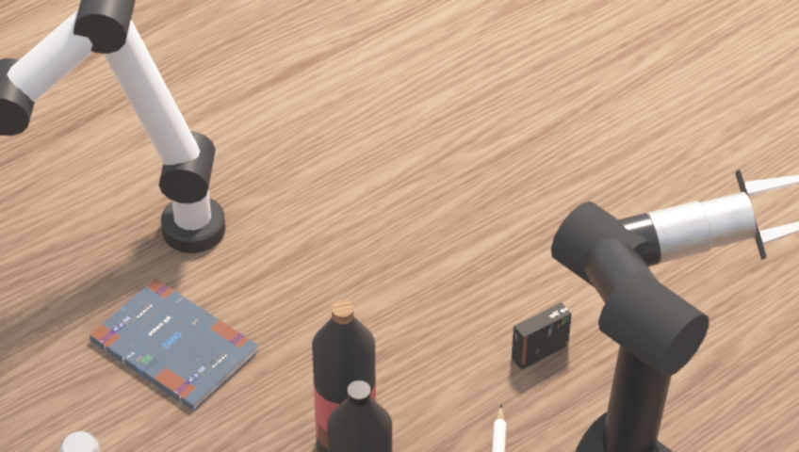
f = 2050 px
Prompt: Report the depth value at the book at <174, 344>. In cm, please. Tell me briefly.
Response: About 311 centimetres.

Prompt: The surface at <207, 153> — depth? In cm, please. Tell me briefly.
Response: Close to 317 centimetres.

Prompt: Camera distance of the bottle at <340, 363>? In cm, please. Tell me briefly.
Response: 280 centimetres from the camera.

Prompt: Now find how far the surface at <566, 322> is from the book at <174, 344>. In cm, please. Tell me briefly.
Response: About 59 centimetres, straight-line.

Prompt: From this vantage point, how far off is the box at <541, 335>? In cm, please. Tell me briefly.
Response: 307 centimetres or so.

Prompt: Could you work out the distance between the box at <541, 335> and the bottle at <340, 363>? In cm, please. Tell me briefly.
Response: Estimated: 40 centimetres.

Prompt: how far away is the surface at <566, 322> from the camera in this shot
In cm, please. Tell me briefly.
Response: Somewhere near 308 centimetres.

